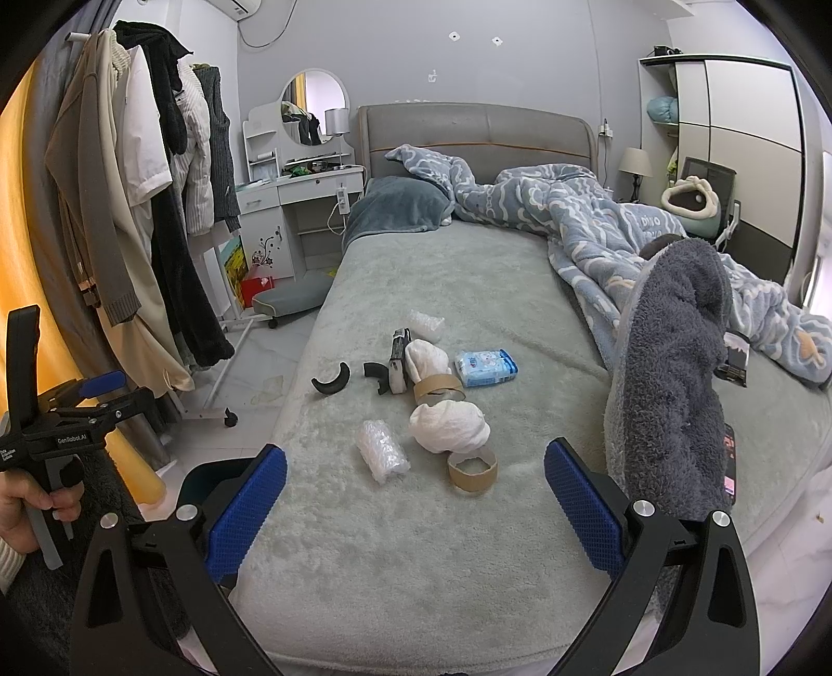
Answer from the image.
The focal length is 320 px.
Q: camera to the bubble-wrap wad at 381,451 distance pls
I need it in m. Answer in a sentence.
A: The bubble-wrap wad at 381,451 is at a depth of 0.287 metres.
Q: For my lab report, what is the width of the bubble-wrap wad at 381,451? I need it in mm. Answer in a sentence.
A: A grasp on the bubble-wrap wad at 381,451 requires a jaw opening of about 36 millimetres.
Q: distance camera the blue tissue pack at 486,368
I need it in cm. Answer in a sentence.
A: The z-distance from the camera to the blue tissue pack at 486,368 is 39.4 centimetres.
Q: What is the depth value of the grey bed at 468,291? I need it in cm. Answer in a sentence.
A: Seen from the camera, the grey bed at 468,291 lies at a depth of 62.8 centimetres.
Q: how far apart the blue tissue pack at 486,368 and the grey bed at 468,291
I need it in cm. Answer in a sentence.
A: In the real scene, the blue tissue pack at 486,368 and the grey bed at 468,291 are separated by 27.3 centimetres, point to point.
